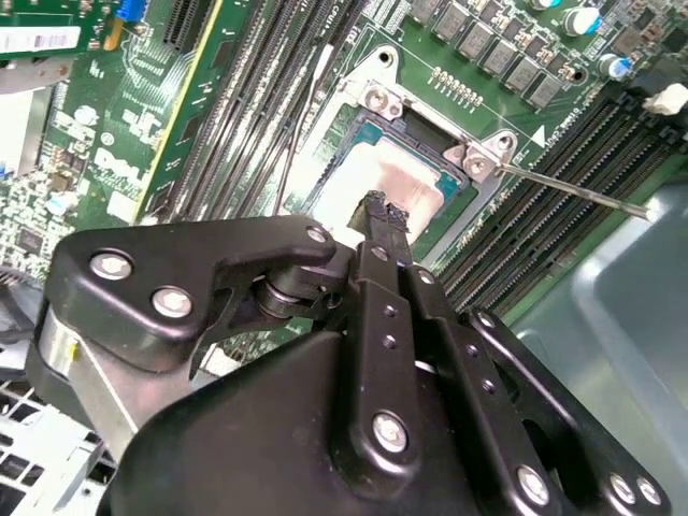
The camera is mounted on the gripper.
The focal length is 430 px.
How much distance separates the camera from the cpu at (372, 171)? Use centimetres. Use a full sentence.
Relative to the camera, the cpu at (372, 171) sits at a depth of 16.8 centimetres.
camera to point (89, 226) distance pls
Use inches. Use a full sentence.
The camera is separated from point (89, 226) by 8.0 inches.
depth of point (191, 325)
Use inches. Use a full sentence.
Looking through the camera, point (191, 325) is about 2.7 inches away.
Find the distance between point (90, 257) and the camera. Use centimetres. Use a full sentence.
Point (90, 257) lies at roughly 6.8 centimetres from the camera.
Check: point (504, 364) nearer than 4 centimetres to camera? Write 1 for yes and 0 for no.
0
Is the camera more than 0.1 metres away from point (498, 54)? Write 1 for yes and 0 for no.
1
